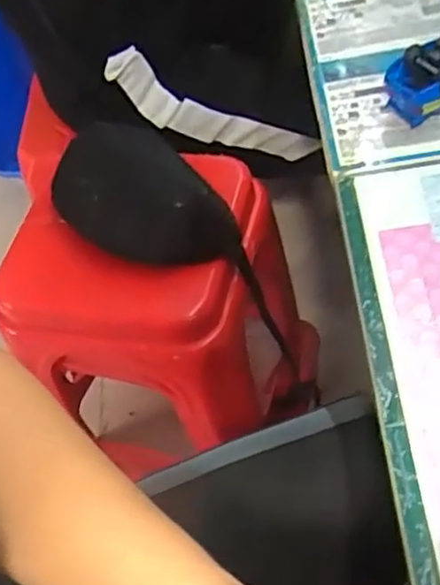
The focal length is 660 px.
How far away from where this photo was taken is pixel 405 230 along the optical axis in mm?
511

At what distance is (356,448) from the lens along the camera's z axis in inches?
19.98

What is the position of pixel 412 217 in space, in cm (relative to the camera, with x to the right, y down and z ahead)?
(15.0, -5.7, 51.8)

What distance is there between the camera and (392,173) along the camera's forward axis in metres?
0.555

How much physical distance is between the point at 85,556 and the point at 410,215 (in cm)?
36.0

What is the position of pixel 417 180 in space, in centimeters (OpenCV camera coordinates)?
(16.0, -8.9, 54.5)

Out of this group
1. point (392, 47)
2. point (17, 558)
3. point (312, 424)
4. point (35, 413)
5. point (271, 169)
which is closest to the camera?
point (17, 558)

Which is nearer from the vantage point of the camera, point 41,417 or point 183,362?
point 41,417

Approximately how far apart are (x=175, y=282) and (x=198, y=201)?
0.314 feet

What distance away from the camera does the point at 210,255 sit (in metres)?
0.805

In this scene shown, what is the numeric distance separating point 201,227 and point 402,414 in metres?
0.430

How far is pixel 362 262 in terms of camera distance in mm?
494

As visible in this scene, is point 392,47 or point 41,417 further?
point 392,47

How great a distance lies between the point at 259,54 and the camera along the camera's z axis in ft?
3.999

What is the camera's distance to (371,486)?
47.7cm

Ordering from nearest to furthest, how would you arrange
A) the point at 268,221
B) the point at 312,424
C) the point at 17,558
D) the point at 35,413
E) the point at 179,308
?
the point at 17,558 → the point at 35,413 → the point at 312,424 → the point at 179,308 → the point at 268,221

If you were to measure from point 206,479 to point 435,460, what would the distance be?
17.9 cm

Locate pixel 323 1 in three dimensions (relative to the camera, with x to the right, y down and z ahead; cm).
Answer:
(10.9, -29.9, 73.0)

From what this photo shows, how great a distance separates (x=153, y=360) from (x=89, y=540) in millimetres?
502

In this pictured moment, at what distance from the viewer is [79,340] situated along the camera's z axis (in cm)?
80.2

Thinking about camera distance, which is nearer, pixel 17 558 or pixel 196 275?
pixel 17 558

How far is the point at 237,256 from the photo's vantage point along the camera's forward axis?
2.653 ft

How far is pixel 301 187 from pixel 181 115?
46.6 centimetres
